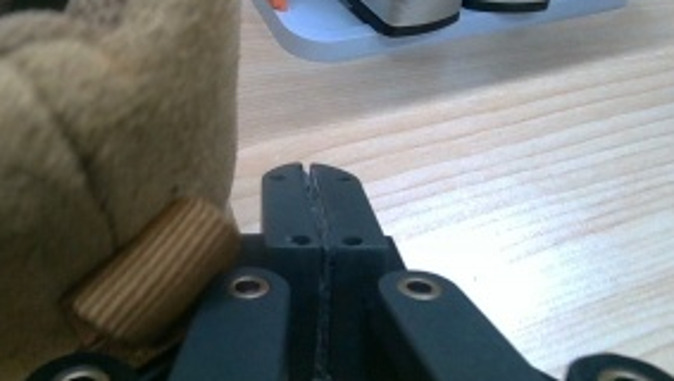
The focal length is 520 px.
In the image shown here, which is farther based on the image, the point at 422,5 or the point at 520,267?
the point at 422,5

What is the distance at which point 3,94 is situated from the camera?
60 mm

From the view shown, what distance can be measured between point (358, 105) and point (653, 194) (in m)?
0.14

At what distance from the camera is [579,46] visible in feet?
1.03

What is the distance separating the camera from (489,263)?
0.674 feet

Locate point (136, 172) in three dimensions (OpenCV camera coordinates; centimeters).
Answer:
(-3.1, -0.3, 7.7)

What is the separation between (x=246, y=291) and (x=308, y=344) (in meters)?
0.02

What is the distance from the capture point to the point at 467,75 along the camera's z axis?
0.913 feet

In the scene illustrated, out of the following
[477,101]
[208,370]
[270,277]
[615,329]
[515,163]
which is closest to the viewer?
[208,370]

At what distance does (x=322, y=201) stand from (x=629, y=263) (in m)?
0.17

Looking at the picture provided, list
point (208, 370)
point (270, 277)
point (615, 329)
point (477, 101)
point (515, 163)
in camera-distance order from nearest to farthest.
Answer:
point (208, 370)
point (270, 277)
point (615, 329)
point (515, 163)
point (477, 101)

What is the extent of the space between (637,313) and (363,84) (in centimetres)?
14.9

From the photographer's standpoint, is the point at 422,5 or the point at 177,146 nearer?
the point at 177,146

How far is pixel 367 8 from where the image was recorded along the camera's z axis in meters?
0.27

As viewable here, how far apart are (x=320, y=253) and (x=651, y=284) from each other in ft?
0.59

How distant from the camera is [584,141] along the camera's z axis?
0.26 meters

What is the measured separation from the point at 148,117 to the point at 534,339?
0.532 ft

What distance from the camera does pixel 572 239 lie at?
0.726 ft

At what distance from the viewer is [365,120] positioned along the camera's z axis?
24.3 centimetres

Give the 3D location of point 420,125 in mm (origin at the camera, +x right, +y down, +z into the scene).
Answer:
(37, -30, 248)

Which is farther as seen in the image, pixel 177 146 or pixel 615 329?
pixel 615 329

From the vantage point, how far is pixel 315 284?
8.6 centimetres

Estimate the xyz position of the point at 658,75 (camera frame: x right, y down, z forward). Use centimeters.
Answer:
(17.3, -6.2, 30.9)
